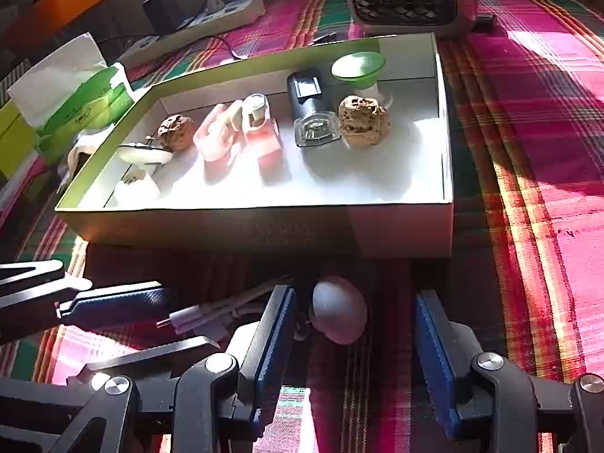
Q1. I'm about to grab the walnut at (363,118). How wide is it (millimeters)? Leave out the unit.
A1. 26

